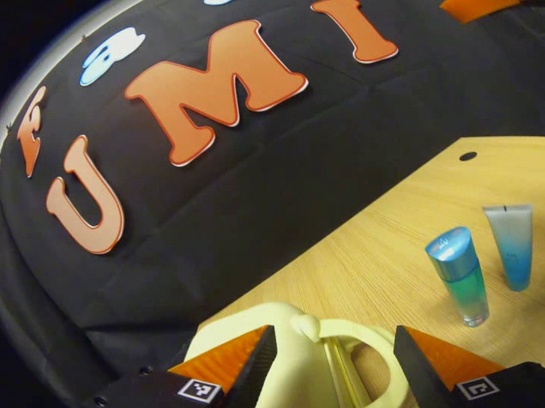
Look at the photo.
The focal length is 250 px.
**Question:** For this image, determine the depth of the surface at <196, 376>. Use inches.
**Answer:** 3.0 inches.

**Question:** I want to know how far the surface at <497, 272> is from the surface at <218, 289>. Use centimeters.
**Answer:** 69.3 centimeters.

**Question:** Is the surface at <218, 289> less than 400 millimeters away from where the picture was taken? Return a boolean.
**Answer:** False

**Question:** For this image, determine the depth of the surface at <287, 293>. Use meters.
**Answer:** 0.550 meters.

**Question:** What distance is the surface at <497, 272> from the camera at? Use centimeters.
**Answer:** 20.6 centimeters.

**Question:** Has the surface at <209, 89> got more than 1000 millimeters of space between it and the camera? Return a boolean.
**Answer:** False

